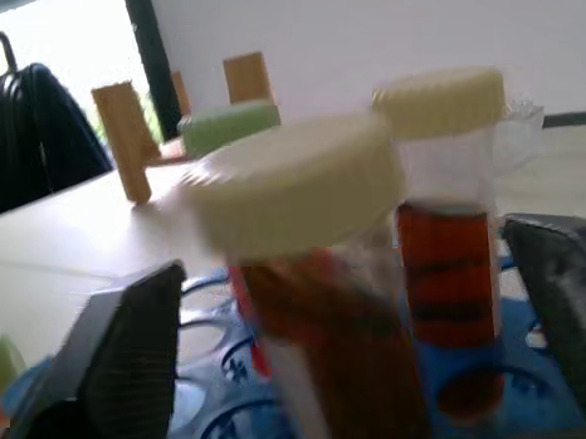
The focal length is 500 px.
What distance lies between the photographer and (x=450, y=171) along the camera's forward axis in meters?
0.123

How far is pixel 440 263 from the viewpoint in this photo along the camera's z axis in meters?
0.127

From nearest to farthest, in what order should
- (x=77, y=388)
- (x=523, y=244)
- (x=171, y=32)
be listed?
(x=77, y=388)
(x=523, y=244)
(x=171, y=32)

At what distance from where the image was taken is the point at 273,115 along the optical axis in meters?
0.172

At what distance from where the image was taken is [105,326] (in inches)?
2.77

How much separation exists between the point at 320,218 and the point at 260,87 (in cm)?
54.3

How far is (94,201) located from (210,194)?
652 mm

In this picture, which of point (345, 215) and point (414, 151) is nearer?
point (345, 215)

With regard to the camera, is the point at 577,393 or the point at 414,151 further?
the point at 414,151

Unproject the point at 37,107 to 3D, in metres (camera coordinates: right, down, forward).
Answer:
(-0.498, -0.218, 0.962)

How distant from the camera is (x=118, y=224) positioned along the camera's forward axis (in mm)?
549

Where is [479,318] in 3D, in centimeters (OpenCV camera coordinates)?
(5.0, 2.7, 13.1)

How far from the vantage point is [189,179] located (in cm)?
7.7

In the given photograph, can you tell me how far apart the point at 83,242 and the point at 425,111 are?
18.53 inches

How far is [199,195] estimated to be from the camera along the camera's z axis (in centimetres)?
7.4

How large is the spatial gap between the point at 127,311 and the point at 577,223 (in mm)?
74

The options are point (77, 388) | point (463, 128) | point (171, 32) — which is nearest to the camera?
point (77, 388)

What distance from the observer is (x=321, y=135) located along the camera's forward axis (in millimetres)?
80

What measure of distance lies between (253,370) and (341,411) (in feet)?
0.203

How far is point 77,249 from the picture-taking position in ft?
1.616

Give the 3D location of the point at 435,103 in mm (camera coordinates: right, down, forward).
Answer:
(32, -26, 114)

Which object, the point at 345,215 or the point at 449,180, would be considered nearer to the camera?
the point at 345,215
